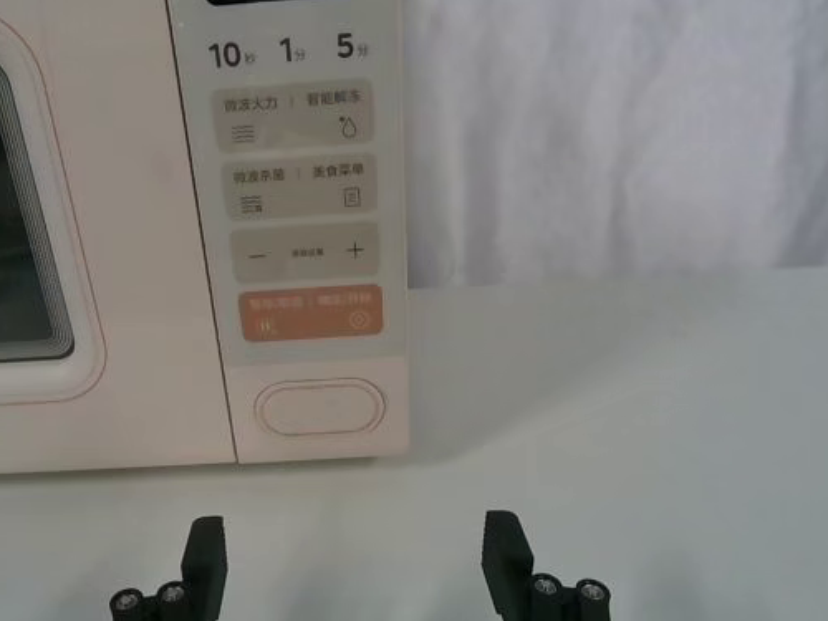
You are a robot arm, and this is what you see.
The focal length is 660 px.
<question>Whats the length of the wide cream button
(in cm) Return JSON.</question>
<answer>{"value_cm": 6}</answer>
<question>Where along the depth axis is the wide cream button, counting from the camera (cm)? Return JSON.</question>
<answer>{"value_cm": 29}</answer>
